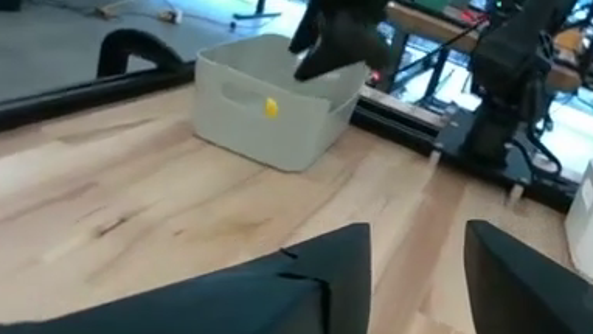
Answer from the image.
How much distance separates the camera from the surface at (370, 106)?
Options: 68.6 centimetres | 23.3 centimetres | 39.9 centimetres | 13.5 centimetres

68.6 centimetres

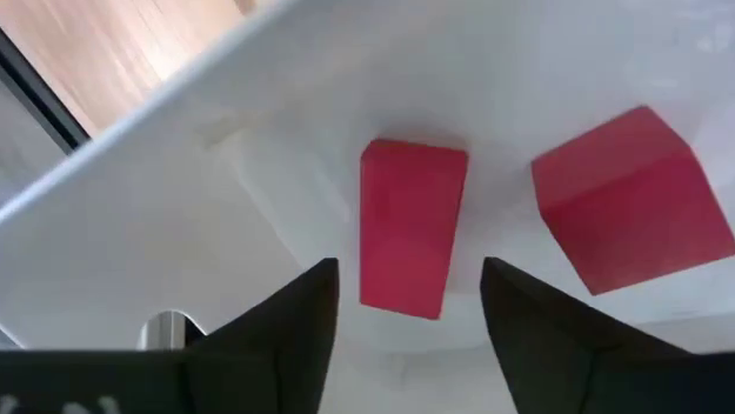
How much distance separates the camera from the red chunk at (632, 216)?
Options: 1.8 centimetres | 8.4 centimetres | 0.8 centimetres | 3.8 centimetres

8.4 centimetres

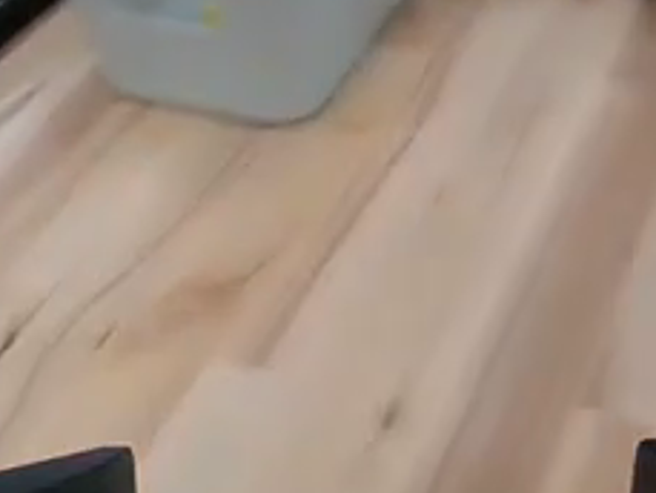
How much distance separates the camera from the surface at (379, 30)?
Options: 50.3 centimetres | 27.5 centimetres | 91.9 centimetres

50.3 centimetres

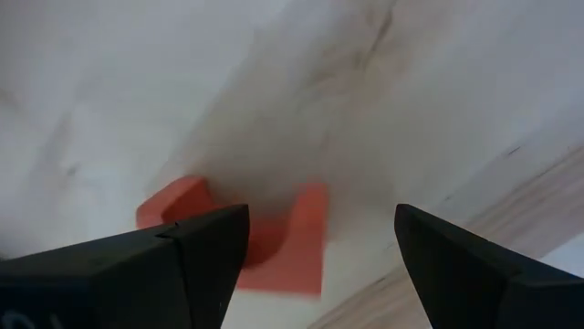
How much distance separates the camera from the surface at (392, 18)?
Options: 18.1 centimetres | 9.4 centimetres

9.4 centimetres

